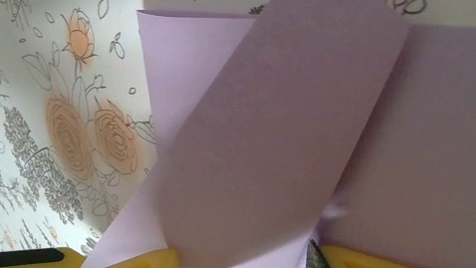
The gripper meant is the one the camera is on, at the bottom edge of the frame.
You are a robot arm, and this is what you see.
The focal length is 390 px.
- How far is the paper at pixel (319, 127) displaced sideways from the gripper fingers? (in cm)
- 1.4 centimetres to the right
